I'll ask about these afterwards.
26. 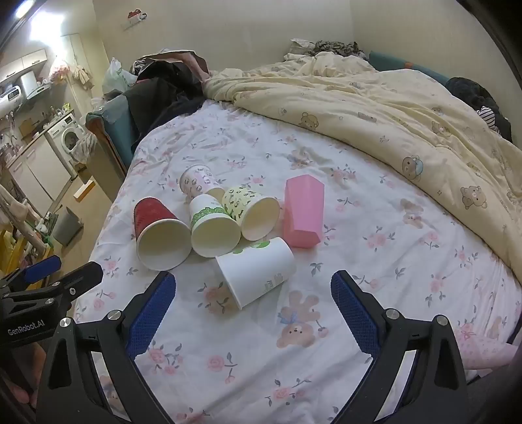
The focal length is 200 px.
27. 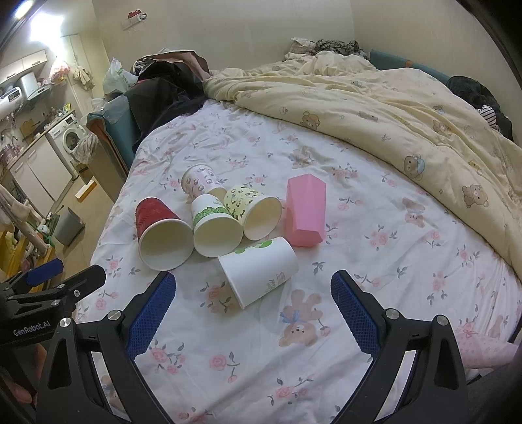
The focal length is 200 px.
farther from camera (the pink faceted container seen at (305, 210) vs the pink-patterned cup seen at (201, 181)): the pink-patterned cup
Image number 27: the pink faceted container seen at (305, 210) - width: 5.6 centimeters
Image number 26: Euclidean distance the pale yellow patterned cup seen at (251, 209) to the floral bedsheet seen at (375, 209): 21.2 centimeters
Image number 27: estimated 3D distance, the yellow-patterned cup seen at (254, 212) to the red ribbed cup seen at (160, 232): 13.4 centimeters
